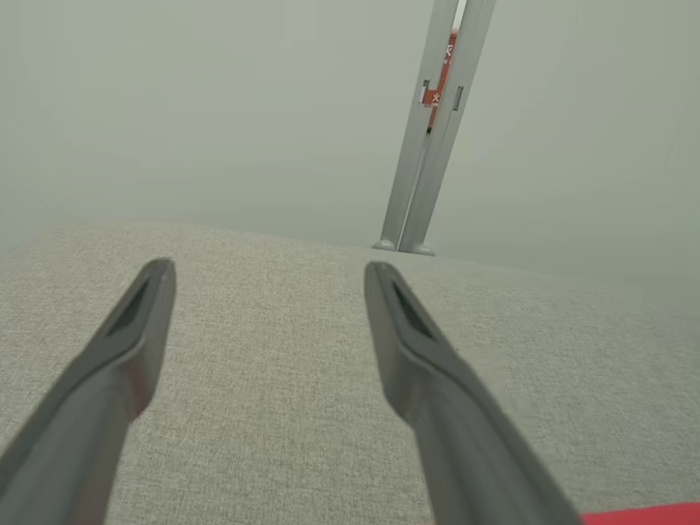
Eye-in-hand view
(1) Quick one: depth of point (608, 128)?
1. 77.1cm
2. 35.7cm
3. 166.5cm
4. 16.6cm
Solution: 1
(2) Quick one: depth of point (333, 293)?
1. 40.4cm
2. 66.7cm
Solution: 1
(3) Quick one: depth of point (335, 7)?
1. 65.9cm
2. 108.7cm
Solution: 1
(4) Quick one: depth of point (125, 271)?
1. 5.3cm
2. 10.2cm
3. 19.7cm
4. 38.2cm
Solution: 4
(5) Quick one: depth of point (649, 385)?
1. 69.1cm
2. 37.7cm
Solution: 2
